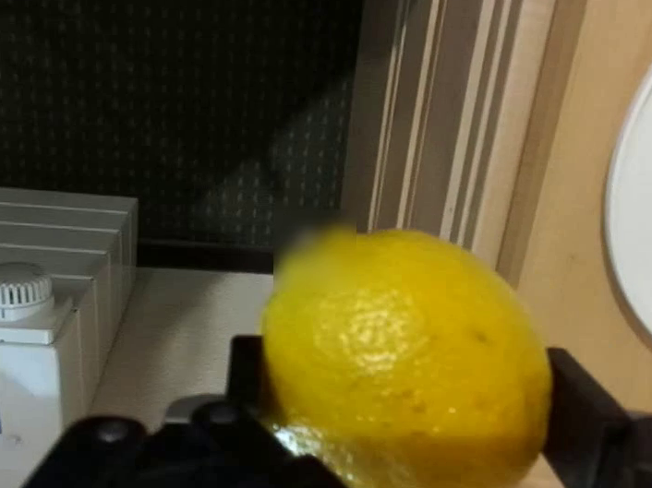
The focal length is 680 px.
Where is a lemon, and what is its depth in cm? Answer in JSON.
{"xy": [408, 368], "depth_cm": 13.4}
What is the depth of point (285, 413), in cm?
14.4
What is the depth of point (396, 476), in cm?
13.7
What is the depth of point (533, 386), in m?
0.14
